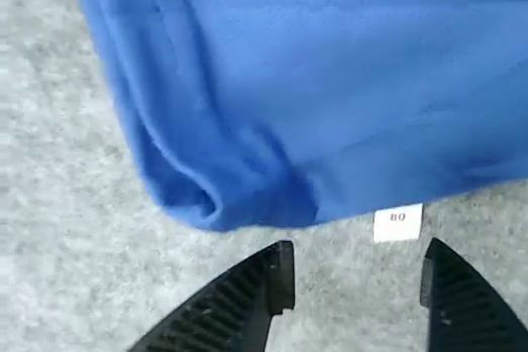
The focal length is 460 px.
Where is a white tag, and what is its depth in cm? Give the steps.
Location: (397, 222)
Edges: (373, 226), (421, 221)
Size in pixels = sqrt((421 - 373)**2 + (226 - 221)**2) = 48 px
Physical size ~ 1.5 cm
Depth = focal length * physical size / size in pixels = 460 * 1.5 / 48 = 14.4 cm
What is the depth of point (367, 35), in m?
0.119
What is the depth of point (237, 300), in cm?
10.3
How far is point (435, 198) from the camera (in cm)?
14.2
